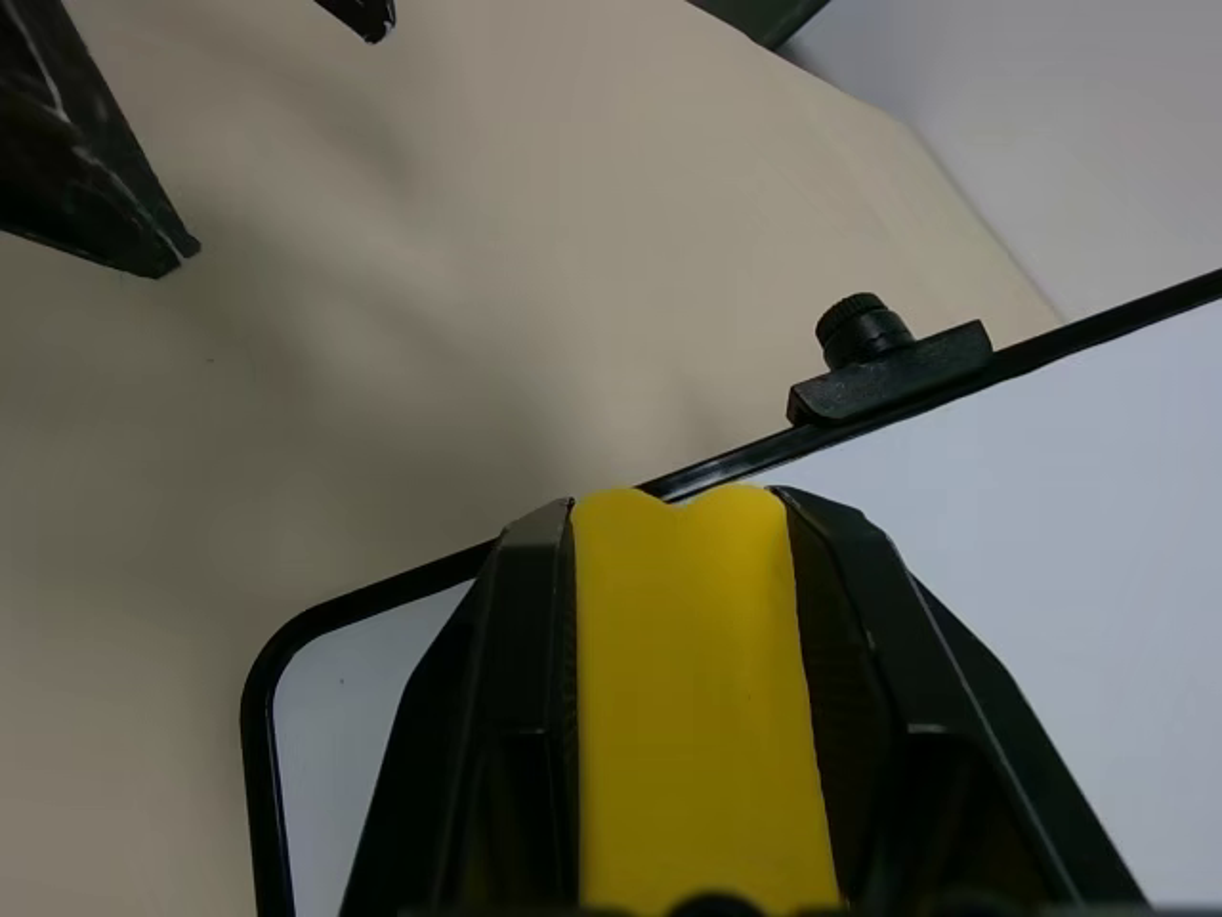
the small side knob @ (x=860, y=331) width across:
13 millimeters
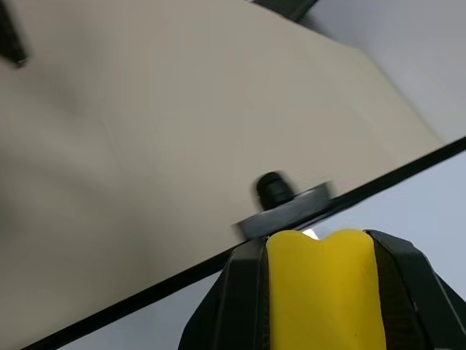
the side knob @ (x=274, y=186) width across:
12 millimeters
